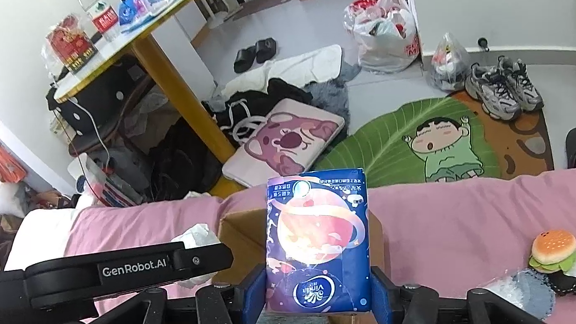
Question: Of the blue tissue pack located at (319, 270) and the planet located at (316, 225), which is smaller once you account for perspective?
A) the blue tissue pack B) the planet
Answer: B)

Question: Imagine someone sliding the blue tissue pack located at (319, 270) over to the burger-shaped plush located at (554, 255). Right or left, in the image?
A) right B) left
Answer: A)

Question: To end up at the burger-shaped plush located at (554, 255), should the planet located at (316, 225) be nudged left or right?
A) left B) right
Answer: B)

